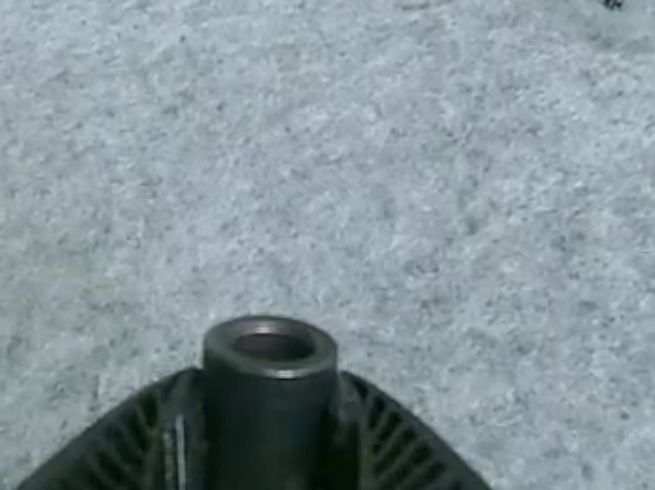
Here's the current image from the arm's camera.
Does pixel [243, 157] sit beyond the 0.17 m mark from the camera?

yep

Does the upright black sleeve @ [264, 441] sit beyond the 0.09 m mark from the camera?

yep

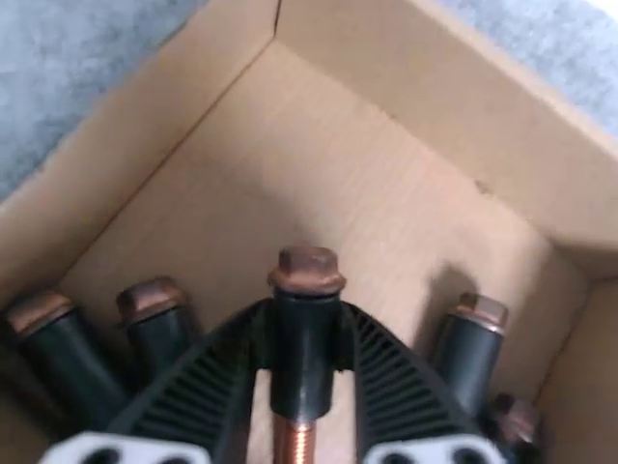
Does pixel [435, 362] sit beyond the 0.08 m mark from the camera?

yep

Does the open brown cardboard box @ [454, 127] sit beyond the 0.3 m mark from the camera?

nope

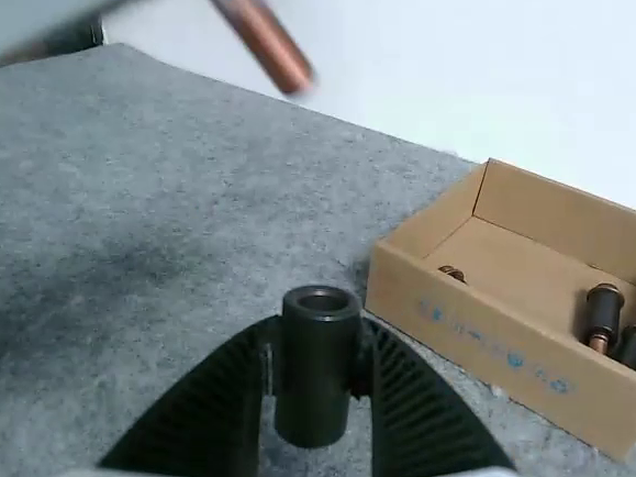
Does the black sleeve @ [318, 352] sit beyond the 0.09 m mark from the camera?

yep

Does pixel [382, 284] sit beyond the 0.12 m mark from the camera?

yep

